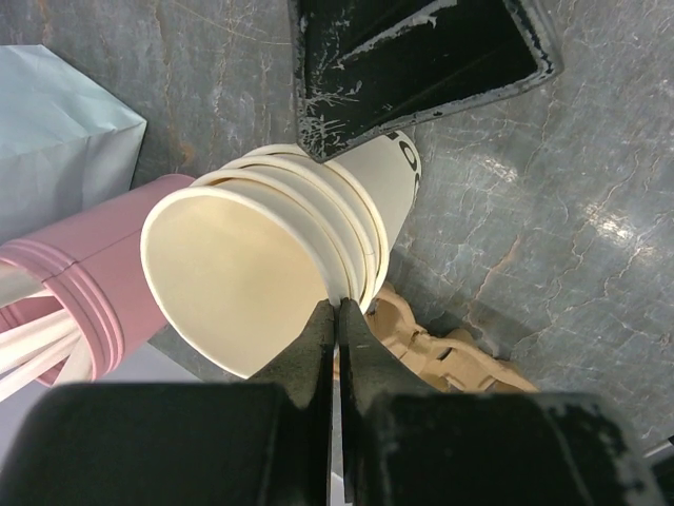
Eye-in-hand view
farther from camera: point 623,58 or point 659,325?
Point 659,325.
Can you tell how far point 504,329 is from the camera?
31.3 centimetres.
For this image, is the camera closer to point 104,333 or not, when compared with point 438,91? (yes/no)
No.
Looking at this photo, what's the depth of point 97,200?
33.9 centimetres.
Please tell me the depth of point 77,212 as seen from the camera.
32.0 centimetres.
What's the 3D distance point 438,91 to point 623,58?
18.1 centimetres.
